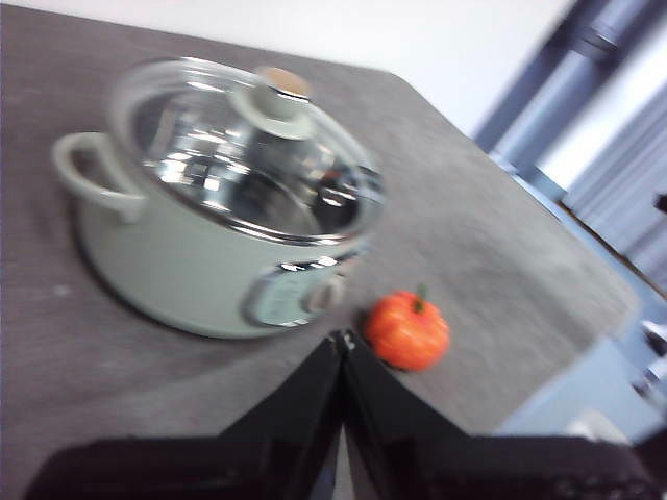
Q1. what depth is the spot at pixel (129,413) at
Roughly is fine.
A1. 337 mm.

Q2. Point to the worktop.
A2. (500,259)

Q3. Please compare the spot at pixel (495,55) and the spot at pixel (514,336) and say which is nearer to the camera.
A3. The spot at pixel (514,336).

Q4. How far from the camera would you say the pumpkin is? Roughly is fine.
A4. 458 mm.

